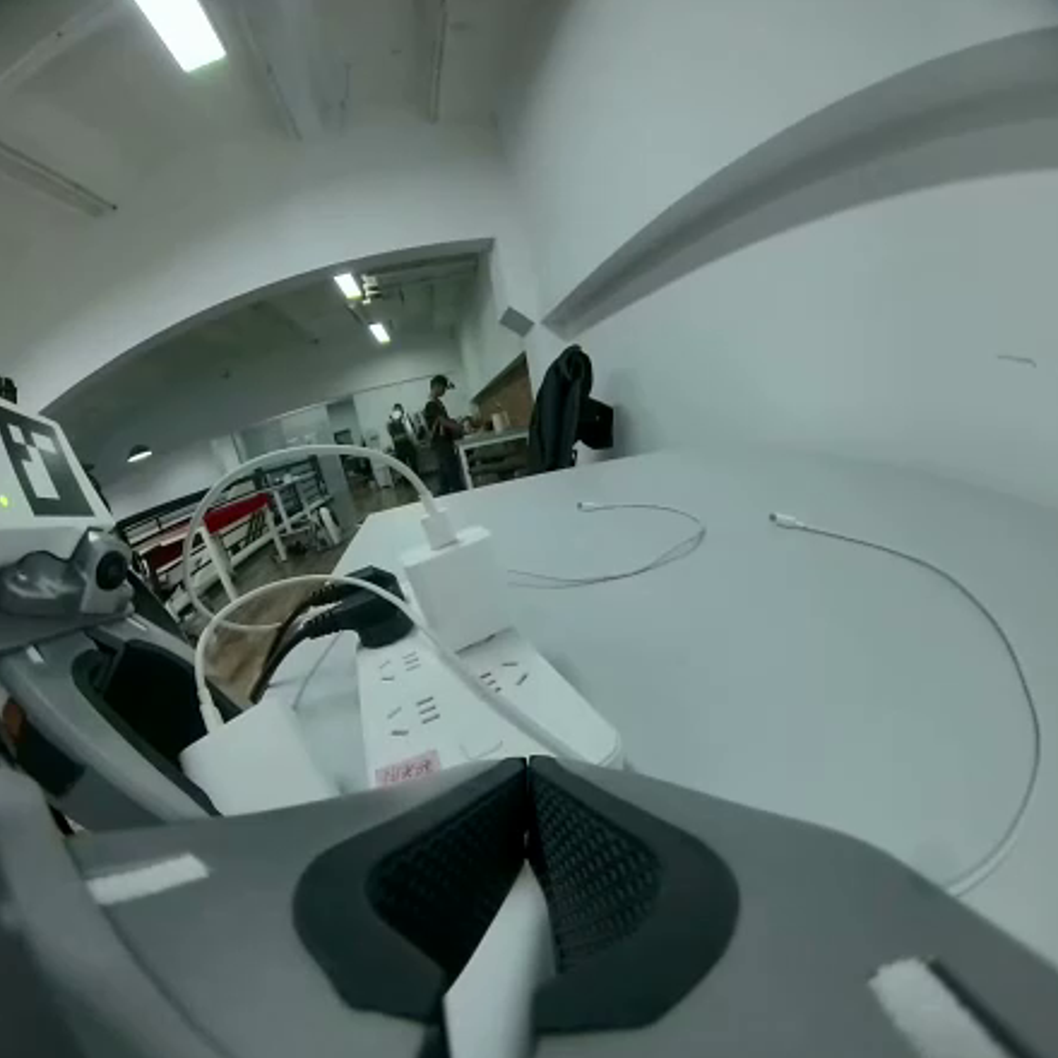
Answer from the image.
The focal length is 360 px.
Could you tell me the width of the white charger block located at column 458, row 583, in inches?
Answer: approx. 1.8 in
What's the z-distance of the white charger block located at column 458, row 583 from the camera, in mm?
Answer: approx. 174 mm
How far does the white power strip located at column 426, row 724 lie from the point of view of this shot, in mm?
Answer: approx. 141 mm
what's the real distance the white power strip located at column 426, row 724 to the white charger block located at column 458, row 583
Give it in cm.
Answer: approx. 6.8 cm
